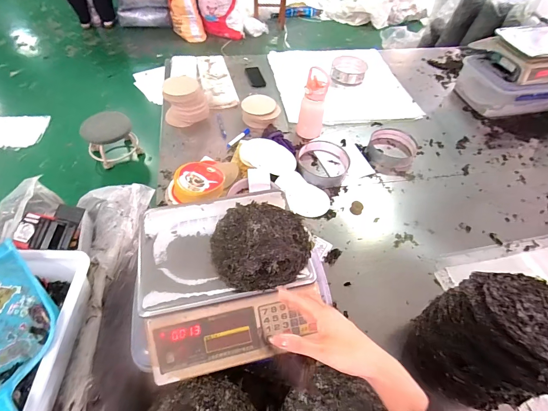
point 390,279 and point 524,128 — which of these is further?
point 524,128

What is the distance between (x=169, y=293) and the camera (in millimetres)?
529

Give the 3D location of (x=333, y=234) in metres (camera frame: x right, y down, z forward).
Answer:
(0.186, 0.093, 0.980)

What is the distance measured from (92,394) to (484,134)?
1624 mm

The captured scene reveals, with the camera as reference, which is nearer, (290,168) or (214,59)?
(290,168)

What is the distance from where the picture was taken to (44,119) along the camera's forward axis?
2056 mm

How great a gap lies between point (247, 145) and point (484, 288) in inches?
31.52

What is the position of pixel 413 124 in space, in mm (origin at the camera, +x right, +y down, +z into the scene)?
(610, -354, 1370)

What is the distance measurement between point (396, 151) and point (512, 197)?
421 mm

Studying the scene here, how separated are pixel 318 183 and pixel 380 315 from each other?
469mm

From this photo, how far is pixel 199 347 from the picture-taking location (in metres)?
0.54

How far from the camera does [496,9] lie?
187.3cm

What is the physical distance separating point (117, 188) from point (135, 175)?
1.16 metres

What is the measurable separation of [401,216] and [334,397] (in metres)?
0.66

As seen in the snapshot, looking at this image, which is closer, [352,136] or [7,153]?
[352,136]

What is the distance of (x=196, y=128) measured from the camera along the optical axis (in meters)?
1.23

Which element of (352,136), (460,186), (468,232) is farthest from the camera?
(352,136)

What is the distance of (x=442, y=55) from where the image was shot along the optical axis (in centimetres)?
179.0

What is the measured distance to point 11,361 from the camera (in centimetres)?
50.2

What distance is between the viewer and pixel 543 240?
1.01 metres

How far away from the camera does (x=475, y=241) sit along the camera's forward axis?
1004 mm

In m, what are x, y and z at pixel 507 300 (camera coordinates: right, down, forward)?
(0.424, 0.173, 0.577)

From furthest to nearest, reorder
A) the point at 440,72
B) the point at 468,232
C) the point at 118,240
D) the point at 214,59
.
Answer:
1. the point at 440,72
2. the point at 214,59
3. the point at 468,232
4. the point at 118,240
